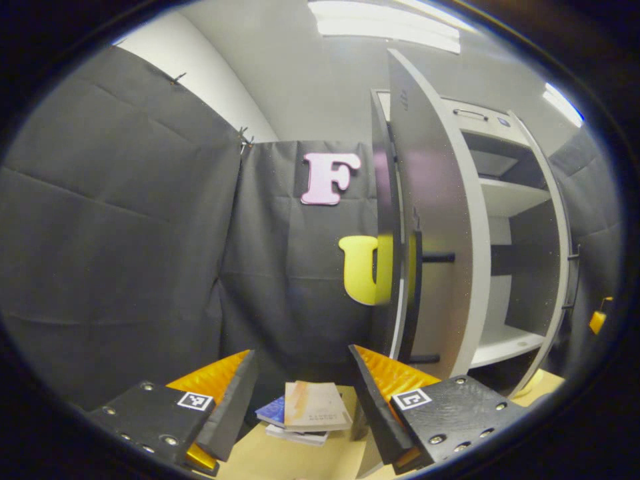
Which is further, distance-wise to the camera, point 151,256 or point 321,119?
point 321,119

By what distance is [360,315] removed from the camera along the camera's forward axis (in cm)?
79.9

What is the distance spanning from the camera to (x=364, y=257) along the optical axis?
2.722 ft

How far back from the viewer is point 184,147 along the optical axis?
0.674 m

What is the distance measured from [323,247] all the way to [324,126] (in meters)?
2.373

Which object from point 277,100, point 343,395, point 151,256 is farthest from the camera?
point 277,100

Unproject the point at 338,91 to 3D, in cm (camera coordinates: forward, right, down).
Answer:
(183.5, 26.5, -189.0)

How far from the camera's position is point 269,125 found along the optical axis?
2.519 metres

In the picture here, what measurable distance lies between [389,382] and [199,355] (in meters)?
0.856

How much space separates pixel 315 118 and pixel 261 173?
6.348ft

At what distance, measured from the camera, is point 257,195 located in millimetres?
970

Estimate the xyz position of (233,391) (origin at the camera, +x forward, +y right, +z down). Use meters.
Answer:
(0.073, -0.040, 0.085)

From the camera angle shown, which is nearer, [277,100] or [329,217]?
[329,217]

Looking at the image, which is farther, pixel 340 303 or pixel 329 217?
pixel 329 217

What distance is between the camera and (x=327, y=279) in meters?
0.850

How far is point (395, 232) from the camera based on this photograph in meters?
0.379

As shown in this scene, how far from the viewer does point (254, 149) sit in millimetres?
1068

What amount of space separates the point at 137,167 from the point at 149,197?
5.05 inches

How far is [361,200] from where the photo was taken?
3.154 feet

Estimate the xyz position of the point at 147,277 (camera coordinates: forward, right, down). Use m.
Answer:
(0.503, -0.541, 0.135)

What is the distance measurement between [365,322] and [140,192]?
989 millimetres

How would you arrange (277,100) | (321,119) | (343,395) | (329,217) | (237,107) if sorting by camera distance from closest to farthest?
(343,395) < (329,217) < (237,107) < (277,100) < (321,119)

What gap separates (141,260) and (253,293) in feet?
1.565
